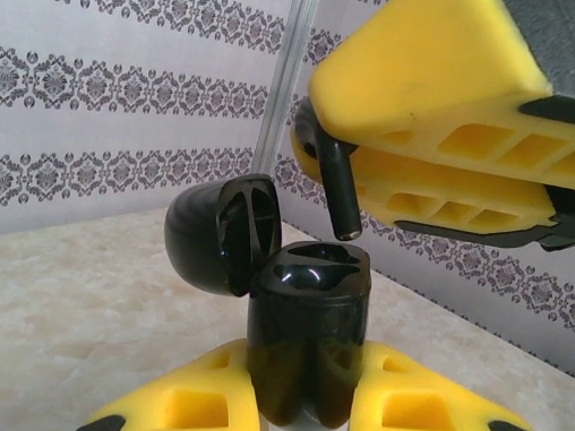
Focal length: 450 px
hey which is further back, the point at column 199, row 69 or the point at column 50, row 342 The point at column 199, row 69 is the more distant one.
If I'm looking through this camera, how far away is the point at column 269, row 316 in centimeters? The depth is 7.0 cm.
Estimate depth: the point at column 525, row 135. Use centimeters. Approximately 7.8 cm.
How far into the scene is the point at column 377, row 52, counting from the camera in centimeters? Approximately 8.1 cm.
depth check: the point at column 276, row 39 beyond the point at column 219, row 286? Yes.
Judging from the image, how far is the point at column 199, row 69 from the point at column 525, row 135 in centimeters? About 75.0 cm, straight-line.
